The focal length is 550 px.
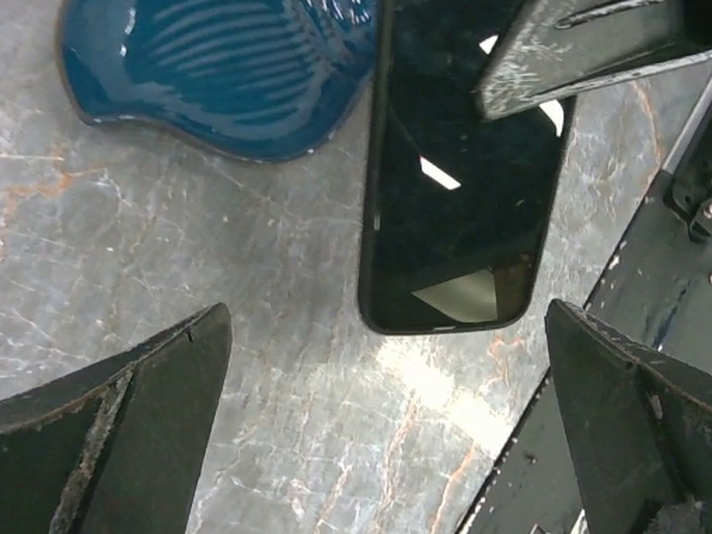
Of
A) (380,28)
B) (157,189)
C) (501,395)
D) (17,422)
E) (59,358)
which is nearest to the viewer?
(17,422)

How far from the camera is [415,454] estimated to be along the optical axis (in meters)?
0.32

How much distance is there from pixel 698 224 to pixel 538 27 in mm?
312

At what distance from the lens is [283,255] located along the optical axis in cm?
32.9

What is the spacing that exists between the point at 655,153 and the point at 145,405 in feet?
1.43

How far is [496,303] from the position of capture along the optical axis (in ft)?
0.74

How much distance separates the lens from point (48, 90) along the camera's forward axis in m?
0.32

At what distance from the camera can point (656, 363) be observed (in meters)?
0.10

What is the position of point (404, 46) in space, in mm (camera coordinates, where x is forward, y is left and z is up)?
(176, -16, 72)

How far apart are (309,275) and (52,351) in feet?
0.45

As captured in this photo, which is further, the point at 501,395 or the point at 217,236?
the point at 501,395

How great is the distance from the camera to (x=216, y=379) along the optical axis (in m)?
0.14

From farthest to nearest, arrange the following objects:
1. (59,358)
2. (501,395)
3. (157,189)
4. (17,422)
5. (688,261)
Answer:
(688,261), (501,395), (157,189), (59,358), (17,422)

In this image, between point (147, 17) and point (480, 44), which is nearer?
point (480, 44)

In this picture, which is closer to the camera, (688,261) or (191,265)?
(191,265)

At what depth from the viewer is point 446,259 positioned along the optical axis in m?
0.21

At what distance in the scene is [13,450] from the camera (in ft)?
0.23

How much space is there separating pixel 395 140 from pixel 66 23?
0.698 ft

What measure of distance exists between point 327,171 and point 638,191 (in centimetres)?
24.3

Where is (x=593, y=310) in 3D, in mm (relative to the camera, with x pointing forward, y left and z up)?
(373, -165, -30)

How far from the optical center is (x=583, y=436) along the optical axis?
11.7 cm

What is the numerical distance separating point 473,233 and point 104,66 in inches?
8.71

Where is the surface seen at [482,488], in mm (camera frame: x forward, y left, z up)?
(332, -77, -134)
